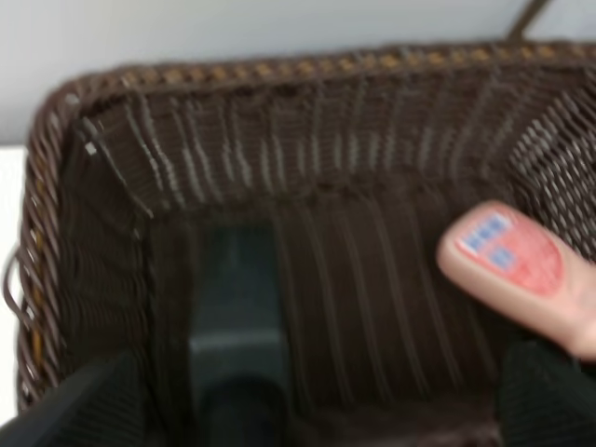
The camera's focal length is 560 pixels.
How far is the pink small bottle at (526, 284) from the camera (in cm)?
29.8
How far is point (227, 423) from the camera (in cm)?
19.1
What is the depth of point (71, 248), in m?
0.244
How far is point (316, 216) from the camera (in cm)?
33.5
